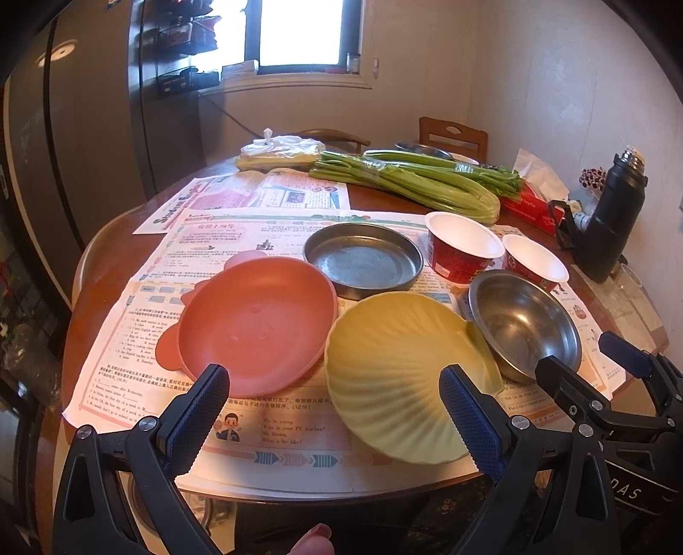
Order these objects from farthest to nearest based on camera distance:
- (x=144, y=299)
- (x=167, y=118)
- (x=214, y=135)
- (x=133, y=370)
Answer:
(x=214, y=135) > (x=167, y=118) > (x=144, y=299) > (x=133, y=370)

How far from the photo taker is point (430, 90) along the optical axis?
1.099m

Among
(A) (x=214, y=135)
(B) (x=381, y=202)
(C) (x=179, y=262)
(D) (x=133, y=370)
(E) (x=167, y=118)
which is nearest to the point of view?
(D) (x=133, y=370)

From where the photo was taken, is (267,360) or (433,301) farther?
(433,301)

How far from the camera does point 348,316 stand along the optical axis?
0.710 feet

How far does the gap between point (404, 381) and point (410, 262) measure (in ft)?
0.545

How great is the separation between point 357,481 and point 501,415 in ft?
0.394

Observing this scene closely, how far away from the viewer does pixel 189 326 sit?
0.204m

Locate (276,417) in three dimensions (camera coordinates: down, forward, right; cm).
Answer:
(9.2, 17.4, -4.4)

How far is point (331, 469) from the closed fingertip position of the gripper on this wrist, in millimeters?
86

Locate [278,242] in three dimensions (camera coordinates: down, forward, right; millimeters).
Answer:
(-67, 342, -78)

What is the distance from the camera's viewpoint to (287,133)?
122.3 centimetres

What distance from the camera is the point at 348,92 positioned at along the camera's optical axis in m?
1.099

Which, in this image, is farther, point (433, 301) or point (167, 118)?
point (167, 118)

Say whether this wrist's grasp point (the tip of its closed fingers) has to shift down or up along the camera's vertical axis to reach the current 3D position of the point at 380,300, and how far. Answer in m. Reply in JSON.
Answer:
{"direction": "up", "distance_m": 0.028}

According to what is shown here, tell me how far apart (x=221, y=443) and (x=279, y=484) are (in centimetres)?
5.1

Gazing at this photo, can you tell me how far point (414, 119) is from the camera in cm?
122.2

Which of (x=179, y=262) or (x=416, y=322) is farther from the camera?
(x=179, y=262)

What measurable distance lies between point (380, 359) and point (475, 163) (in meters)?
0.710

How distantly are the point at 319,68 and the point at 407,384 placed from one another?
150.5 centimetres

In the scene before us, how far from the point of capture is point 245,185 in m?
0.482

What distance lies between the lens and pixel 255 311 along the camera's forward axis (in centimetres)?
24.0

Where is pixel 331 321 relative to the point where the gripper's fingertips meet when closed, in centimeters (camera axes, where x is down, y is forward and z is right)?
(-1.1, 8.7, -0.4)

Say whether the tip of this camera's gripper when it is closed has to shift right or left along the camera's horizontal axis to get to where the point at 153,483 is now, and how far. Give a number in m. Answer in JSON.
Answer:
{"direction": "left", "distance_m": 0.045}

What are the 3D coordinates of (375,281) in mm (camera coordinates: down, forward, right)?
(-12, 289, 43)

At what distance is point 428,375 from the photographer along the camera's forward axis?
203mm

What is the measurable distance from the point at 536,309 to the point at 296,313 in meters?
0.270
